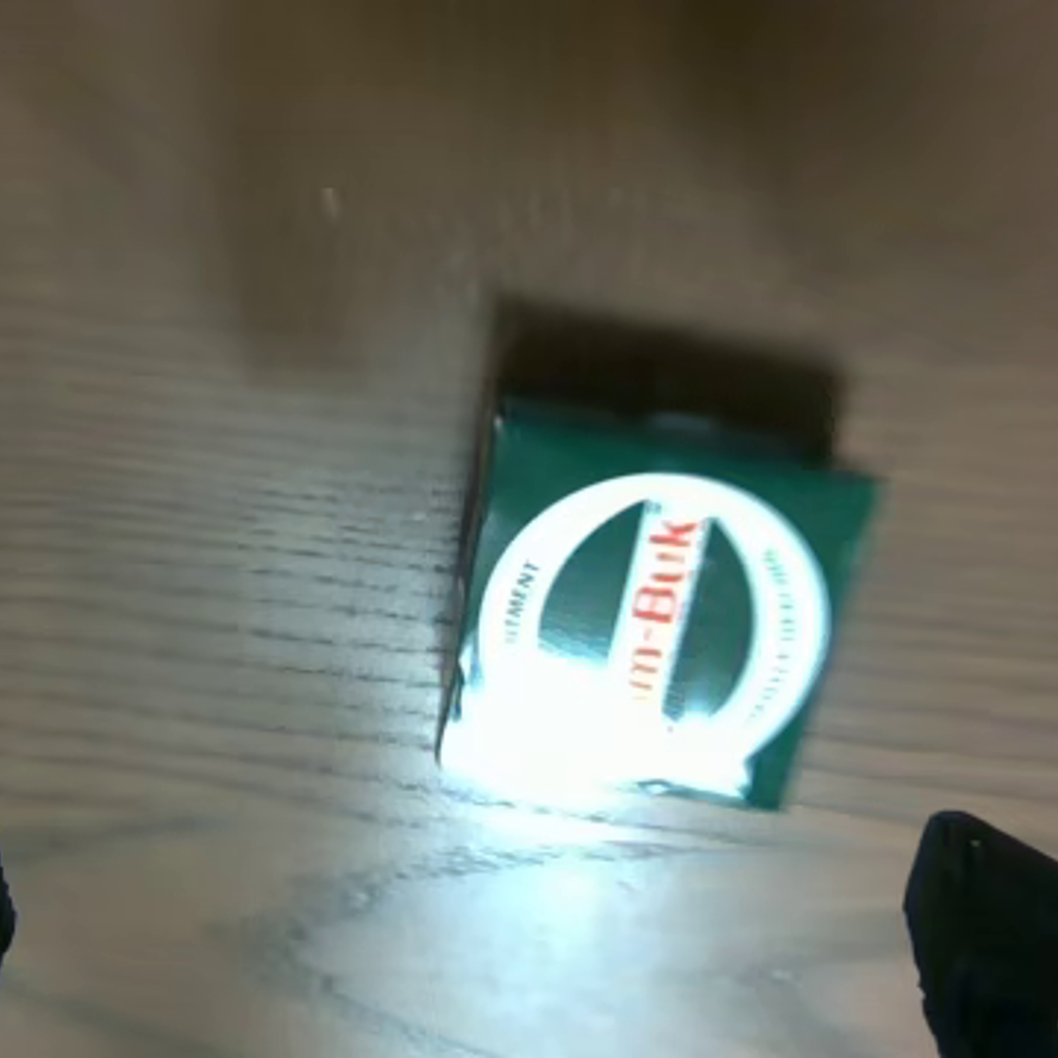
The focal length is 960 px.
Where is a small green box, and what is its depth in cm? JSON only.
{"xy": [665, 539], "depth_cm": 14.8}
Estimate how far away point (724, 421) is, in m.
0.17
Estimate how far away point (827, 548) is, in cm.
14.7
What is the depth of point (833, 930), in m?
0.20
